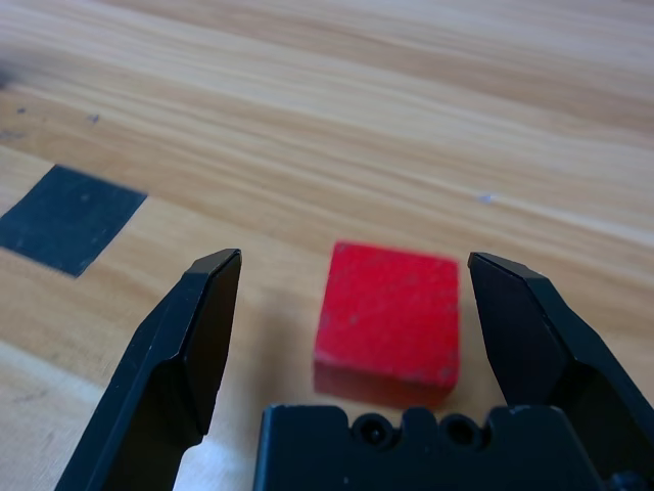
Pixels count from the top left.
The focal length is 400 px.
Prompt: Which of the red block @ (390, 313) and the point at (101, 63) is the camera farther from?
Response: point at (101, 63)

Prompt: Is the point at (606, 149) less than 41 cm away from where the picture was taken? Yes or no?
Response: Yes

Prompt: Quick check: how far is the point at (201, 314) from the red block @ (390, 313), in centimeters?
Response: 5.4

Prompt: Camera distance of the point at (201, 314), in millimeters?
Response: 91

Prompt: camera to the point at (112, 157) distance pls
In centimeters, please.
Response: 21.2

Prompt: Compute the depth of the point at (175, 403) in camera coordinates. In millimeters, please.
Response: 83

